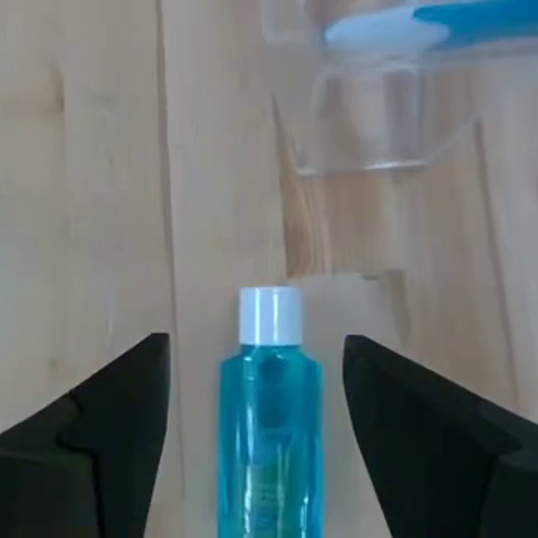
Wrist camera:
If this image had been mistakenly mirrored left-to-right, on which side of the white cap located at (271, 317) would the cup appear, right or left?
left
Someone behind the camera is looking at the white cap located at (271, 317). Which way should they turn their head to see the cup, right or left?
right
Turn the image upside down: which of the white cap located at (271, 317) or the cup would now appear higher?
the white cap
